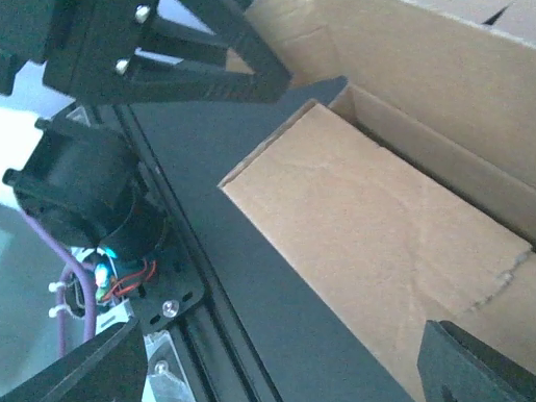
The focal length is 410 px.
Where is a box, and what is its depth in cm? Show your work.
Position in the image: (476, 112)
Edges: (409, 392), (429, 8)
Span in the image = √((429 − 409)² + (392 − 8)²) = 385 px
True span ≈ 11.0 cm
Distance from the camera = focal length × true span / span in the image = 410 × 11.0 / 385 = 11.7 cm
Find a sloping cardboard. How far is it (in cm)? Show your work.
Position in the image: (390, 248)
Edges: (371, 352), (481, 214)
Span in the image = √((481 − 371)² + (352 − 214)²) = 176 px
True span ≈ 6.0 cm
Distance from the camera = focal length × true span / span in the image = 410 × 6.0 / 176 = 14.0 cm
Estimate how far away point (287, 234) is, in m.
0.159
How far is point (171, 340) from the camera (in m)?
0.351
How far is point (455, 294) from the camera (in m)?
0.127
